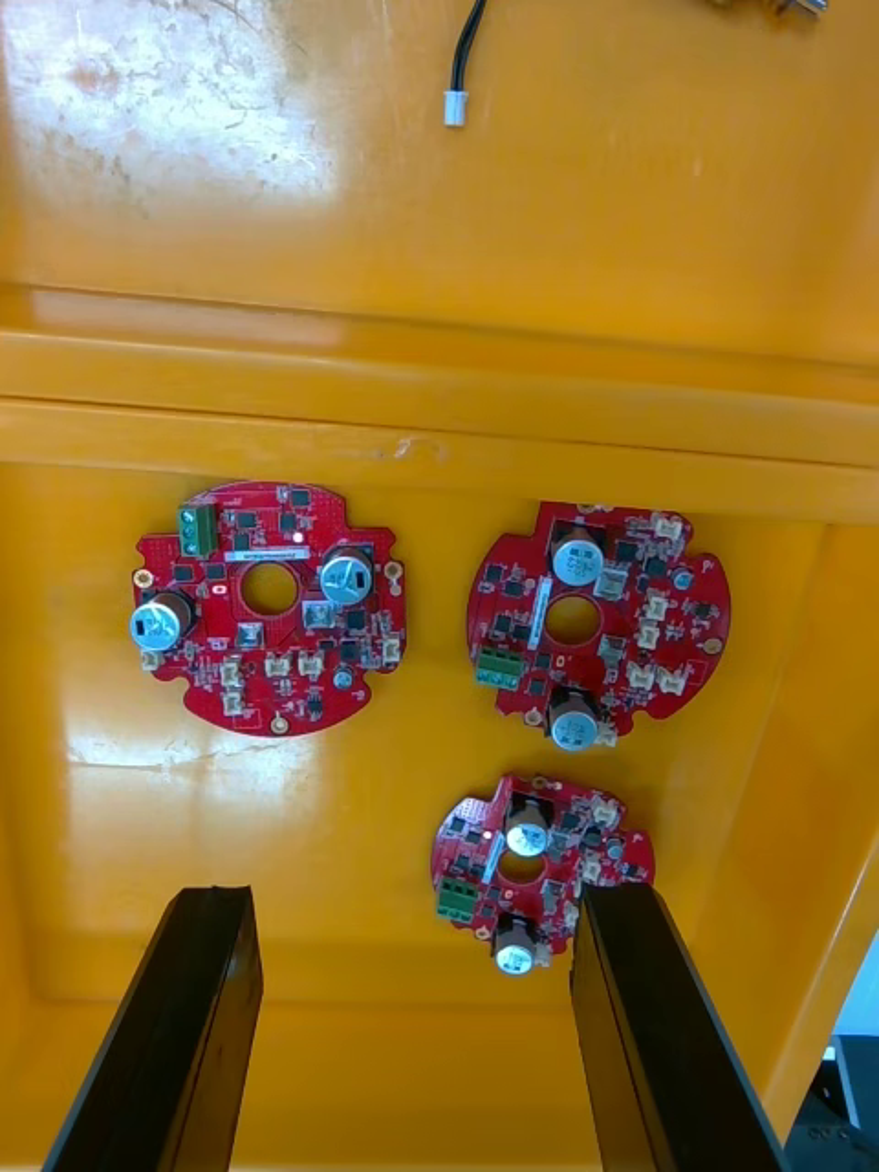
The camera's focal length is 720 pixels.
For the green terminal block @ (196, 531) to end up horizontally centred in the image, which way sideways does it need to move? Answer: right
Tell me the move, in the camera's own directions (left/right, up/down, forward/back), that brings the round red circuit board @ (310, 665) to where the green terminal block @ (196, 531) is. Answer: 0.034 m left; 0.045 m up; 0.019 m back
